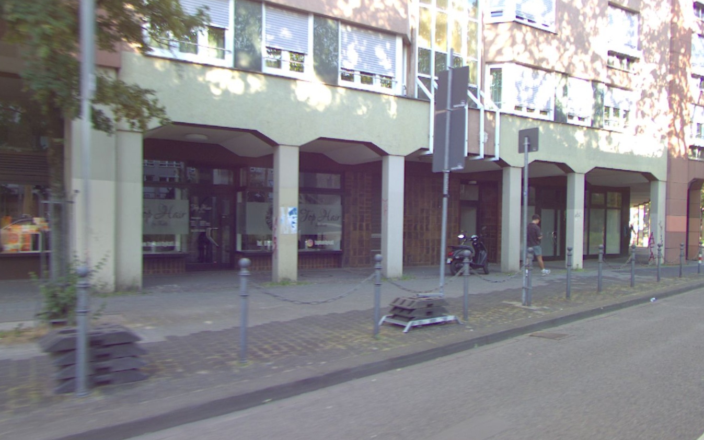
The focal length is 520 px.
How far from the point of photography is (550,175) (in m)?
21.4

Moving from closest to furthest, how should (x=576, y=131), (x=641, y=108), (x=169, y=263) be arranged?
(x=169, y=263), (x=576, y=131), (x=641, y=108)

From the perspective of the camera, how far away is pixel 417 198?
17.2 m

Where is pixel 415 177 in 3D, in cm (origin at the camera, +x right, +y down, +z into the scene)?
(201, -131, 1714)

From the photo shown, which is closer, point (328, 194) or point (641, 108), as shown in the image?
point (328, 194)

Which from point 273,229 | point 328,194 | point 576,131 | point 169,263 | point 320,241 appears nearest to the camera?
point 273,229

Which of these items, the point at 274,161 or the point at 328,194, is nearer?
the point at 274,161

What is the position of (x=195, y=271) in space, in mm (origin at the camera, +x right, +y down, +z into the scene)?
(-4149, 1300, 13351)

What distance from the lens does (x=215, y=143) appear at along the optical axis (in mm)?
13408

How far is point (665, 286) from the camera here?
43.2ft

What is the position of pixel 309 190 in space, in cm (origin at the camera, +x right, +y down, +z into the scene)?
(-125, -82, 1489)

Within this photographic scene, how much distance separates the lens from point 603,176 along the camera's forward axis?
73.0 feet

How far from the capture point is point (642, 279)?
1470 cm

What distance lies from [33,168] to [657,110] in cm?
2069

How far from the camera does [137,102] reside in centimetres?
690

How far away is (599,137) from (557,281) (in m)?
7.31

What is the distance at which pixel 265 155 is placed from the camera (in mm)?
14196

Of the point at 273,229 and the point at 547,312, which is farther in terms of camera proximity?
the point at 273,229

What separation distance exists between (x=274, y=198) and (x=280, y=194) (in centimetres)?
21

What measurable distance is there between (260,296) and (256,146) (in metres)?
4.37

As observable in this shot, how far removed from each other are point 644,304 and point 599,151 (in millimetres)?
8547

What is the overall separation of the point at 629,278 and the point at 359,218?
7.55 metres

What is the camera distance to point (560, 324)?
8644 mm
